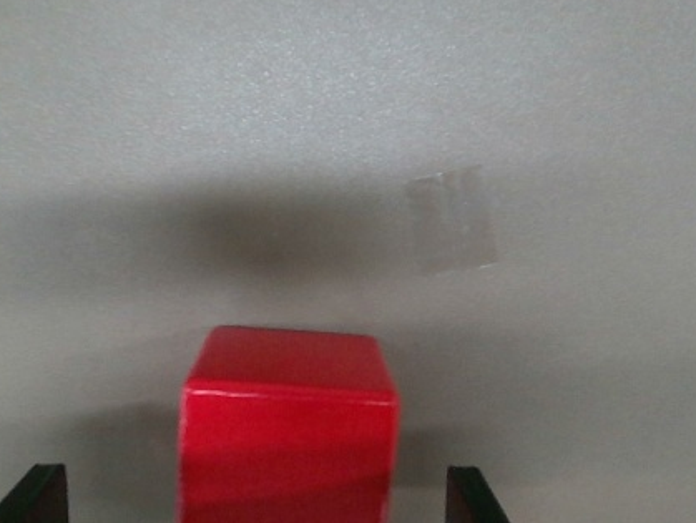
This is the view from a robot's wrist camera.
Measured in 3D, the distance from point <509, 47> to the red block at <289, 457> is 13 centimetres.
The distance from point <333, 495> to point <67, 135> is 12 centimetres.
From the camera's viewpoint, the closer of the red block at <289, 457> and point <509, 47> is the red block at <289, 457>.
